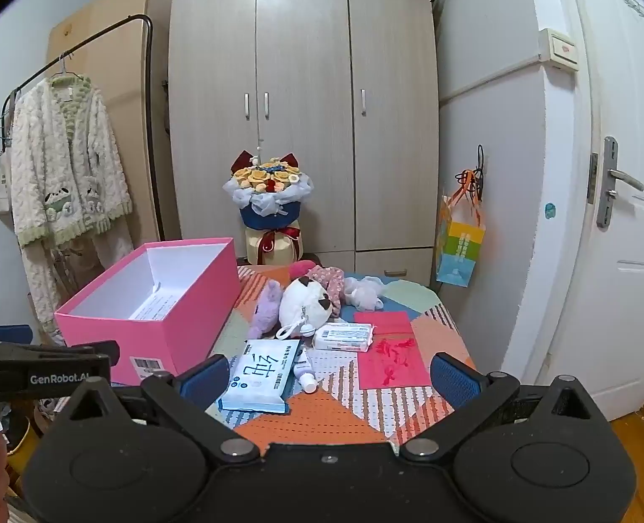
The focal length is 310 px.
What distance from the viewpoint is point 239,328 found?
19.18 inches

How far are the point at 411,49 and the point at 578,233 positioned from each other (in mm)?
912

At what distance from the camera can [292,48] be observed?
3.167 ft

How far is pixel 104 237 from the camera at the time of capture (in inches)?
44.34

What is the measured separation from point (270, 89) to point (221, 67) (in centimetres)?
21.6

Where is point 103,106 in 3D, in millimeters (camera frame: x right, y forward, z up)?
(-900, 940, 660)

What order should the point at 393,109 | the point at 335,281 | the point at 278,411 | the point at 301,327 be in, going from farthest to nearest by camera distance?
the point at 393,109
the point at 335,281
the point at 301,327
the point at 278,411

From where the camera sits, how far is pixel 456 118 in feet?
3.353

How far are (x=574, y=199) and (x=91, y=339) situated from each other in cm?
94.8

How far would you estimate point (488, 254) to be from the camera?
2.705 feet

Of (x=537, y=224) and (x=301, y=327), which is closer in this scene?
(x=301, y=327)

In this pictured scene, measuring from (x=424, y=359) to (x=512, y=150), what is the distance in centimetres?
60.9

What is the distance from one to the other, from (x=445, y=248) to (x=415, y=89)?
669 mm

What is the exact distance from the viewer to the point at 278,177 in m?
0.918

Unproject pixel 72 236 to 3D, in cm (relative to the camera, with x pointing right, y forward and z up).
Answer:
(-89.3, 85.7, 11.0)

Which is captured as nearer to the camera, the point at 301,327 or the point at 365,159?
the point at 301,327

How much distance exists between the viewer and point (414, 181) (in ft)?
3.883

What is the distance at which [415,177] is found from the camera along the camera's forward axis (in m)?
1.177

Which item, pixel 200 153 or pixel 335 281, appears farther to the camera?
pixel 200 153

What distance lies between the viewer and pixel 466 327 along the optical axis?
0.971m

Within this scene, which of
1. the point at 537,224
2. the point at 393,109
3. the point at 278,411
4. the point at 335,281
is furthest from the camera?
the point at 393,109

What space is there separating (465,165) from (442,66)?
51.0cm

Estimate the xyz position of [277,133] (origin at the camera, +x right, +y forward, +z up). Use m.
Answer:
(-0.164, 1.081, 0.474)
